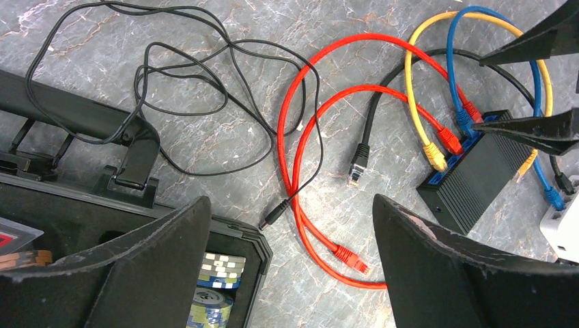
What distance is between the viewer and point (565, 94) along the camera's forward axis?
40.8cm

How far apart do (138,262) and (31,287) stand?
3.3 cm

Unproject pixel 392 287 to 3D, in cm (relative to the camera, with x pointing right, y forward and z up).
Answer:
(4.0, 11.9, -4.9)

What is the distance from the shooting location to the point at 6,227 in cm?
16.6

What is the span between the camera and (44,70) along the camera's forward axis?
210 millimetres

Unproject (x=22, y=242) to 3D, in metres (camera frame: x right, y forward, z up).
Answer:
(-0.149, 0.161, -0.043)

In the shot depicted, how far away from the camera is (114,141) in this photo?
20.7 cm

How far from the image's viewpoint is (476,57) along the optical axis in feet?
1.124

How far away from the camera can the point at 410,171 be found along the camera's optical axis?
1.049ft

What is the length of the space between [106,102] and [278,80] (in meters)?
0.139

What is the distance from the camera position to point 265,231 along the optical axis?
0.266m

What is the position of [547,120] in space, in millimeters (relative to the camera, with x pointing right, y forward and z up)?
(204, 236, 36)

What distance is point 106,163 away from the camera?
22.2 centimetres

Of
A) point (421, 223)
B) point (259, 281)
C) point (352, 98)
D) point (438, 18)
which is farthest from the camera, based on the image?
point (438, 18)

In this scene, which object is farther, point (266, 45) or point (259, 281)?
point (266, 45)

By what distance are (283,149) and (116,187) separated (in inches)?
5.17

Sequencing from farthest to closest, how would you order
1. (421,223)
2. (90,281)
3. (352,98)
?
(352,98) > (421,223) > (90,281)

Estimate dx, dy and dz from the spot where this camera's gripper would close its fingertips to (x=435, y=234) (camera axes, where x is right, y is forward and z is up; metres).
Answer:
(0.047, -0.056, -0.003)

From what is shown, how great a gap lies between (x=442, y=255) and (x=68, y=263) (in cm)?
9.5

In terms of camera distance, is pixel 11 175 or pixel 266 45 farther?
pixel 266 45

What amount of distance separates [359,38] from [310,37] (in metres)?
0.049

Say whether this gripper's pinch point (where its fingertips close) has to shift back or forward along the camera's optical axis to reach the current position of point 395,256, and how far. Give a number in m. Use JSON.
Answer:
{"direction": "back", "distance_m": 0.035}

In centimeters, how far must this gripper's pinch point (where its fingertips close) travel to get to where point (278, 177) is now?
12.1

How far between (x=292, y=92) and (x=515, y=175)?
0.317 m

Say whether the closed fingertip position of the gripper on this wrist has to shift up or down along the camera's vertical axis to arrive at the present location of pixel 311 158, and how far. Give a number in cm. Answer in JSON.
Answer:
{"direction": "up", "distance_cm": 2.4}

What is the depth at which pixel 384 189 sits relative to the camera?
0.308m

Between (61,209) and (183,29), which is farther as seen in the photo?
(183,29)
